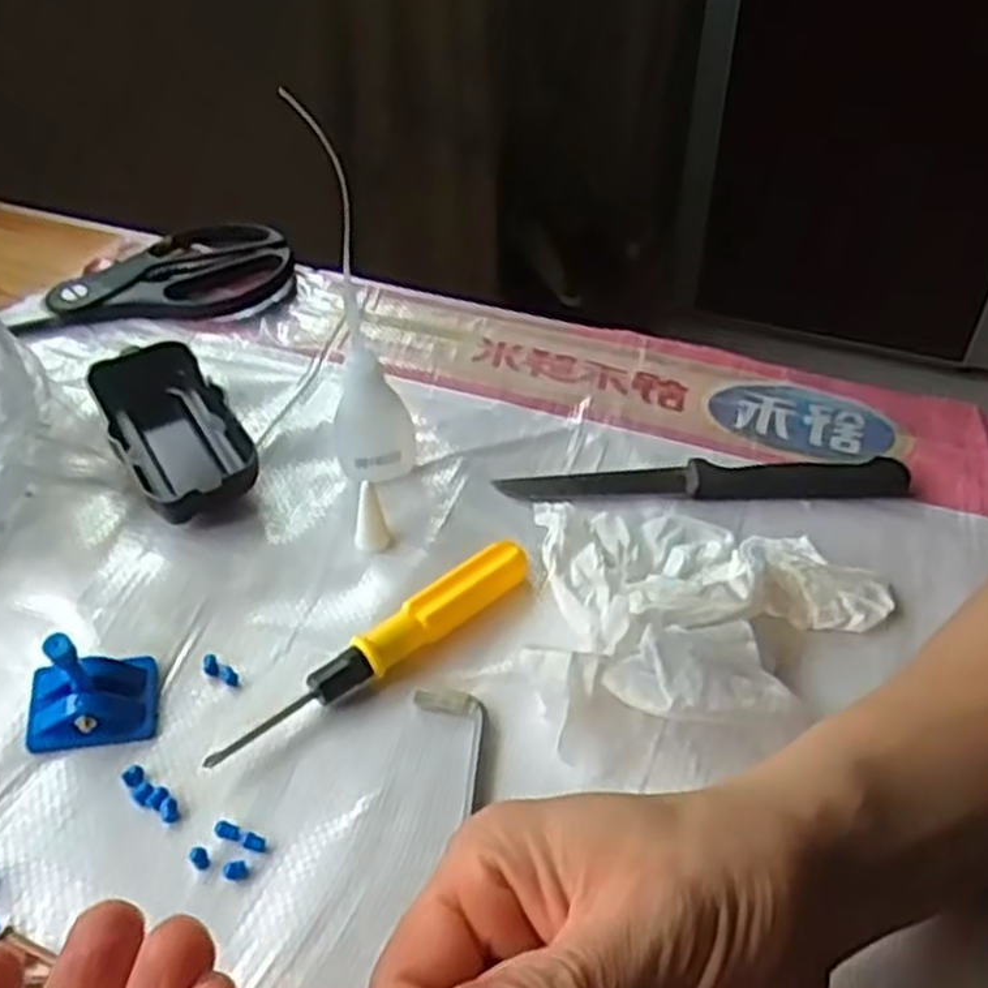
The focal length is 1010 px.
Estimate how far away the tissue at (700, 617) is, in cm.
37.6
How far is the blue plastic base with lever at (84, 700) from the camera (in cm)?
35.9
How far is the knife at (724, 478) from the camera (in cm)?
44.4
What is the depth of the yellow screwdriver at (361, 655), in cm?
38.1
